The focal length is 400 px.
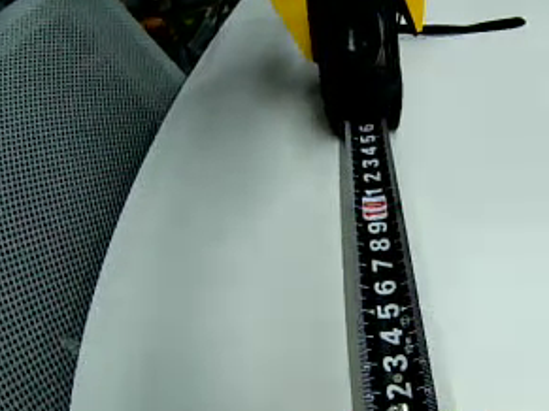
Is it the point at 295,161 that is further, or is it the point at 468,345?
the point at 295,161

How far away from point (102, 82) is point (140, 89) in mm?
41

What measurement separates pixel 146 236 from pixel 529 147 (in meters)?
0.210

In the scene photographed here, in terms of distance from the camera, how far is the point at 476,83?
0.728 feet

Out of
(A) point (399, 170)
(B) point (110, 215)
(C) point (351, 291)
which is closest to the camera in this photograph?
(C) point (351, 291)

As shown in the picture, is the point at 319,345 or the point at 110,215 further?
the point at 110,215

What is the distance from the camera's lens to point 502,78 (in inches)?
8.67

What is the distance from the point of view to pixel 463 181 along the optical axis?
0.174 metres

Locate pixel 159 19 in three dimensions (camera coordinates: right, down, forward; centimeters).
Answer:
(-36.4, -51.3, 103.0)

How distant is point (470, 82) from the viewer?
22.5 centimetres

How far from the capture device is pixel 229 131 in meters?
0.251

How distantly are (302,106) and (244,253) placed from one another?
110mm

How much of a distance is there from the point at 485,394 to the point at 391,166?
4.31 inches

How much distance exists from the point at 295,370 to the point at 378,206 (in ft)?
0.249

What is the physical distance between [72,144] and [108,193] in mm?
44

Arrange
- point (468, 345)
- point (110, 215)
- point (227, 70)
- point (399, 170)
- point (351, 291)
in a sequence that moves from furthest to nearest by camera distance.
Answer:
1. point (227, 70)
2. point (110, 215)
3. point (399, 170)
4. point (351, 291)
5. point (468, 345)

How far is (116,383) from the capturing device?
15.8cm

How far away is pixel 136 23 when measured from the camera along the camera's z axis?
34.6 centimetres

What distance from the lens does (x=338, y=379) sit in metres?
0.132

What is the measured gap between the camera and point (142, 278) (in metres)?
0.192

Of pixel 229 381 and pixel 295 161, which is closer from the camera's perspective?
pixel 229 381

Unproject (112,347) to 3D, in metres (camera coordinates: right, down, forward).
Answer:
(-0.081, 0.063, 0.171)

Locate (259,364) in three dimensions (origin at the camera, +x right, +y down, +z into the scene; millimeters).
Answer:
(-9, 60, 146)
